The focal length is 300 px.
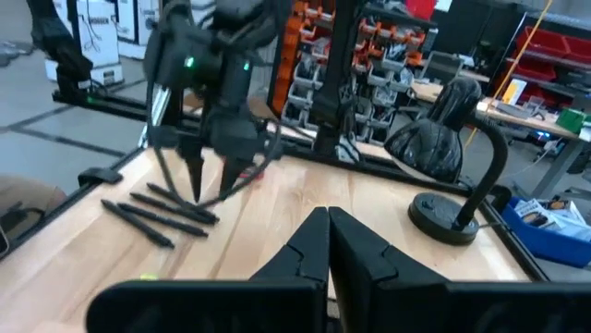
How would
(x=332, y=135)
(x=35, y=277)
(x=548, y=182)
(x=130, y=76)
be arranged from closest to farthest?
(x=35, y=277) < (x=332, y=135) < (x=548, y=182) < (x=130, y=76)

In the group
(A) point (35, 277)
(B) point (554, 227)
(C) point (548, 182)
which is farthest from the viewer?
(C) point (548, 182)

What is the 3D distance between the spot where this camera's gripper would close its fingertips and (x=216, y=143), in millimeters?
274

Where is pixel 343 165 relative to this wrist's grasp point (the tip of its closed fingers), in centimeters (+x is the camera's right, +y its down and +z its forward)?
(9.6, -2.5, 57.9)

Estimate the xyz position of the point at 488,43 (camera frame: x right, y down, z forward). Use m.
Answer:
(2.311, -1.505, 3.575)

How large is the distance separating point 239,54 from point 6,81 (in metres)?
3.35

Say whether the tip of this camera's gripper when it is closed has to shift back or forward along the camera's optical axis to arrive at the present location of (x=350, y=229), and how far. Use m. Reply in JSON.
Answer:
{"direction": "back", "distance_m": 0.025}

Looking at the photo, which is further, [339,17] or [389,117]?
[389,117]

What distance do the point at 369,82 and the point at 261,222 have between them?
184.3cm

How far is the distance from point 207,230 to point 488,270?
453 mm

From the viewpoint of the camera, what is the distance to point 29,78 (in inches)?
106.84

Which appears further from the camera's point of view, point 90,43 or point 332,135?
point 90,43

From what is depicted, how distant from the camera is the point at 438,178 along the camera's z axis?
45.8 cm

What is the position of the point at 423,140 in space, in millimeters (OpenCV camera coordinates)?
(198, -43, 466)

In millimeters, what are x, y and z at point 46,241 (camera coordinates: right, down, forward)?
(-304, 90, 359)

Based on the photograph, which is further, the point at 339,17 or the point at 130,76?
the point at 130,76

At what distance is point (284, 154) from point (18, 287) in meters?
0.49

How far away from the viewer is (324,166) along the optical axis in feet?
2.24

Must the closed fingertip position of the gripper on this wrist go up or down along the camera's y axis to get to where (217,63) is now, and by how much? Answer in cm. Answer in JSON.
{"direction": "up", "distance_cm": 14.3}

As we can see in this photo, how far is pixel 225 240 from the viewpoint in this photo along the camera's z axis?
1.392 ft

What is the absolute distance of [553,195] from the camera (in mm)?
2802

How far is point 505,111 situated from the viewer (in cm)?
215.3

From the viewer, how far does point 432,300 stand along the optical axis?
0.125 ft

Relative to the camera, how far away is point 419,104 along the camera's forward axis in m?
2.61

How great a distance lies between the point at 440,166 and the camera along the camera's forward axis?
0.46 metres

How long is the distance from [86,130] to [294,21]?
5.726 ft

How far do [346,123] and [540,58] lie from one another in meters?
4.19
